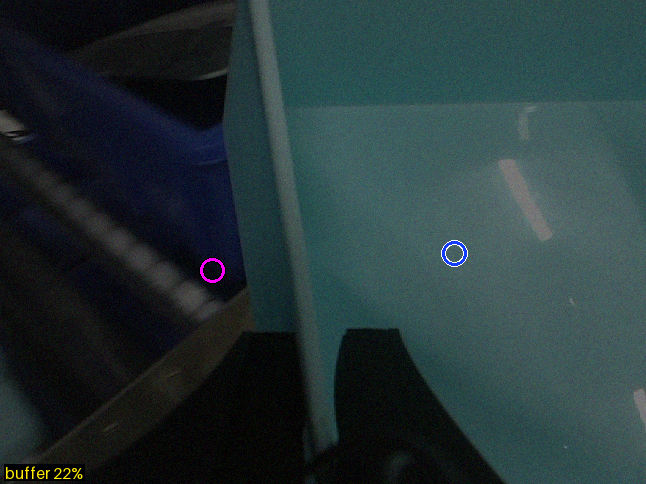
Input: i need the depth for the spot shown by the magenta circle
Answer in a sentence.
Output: In this image, the depth of the spot shown by the magenta circle is roughly 48.2cm.
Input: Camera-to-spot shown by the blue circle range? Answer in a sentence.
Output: The spot shown by the blue circle is at a depth of 21.6cm.
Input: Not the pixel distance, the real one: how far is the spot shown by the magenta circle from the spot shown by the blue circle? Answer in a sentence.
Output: Going straight from the spot shown by the magenta circle to the spot shown by the blue circle covers 31.1cm.
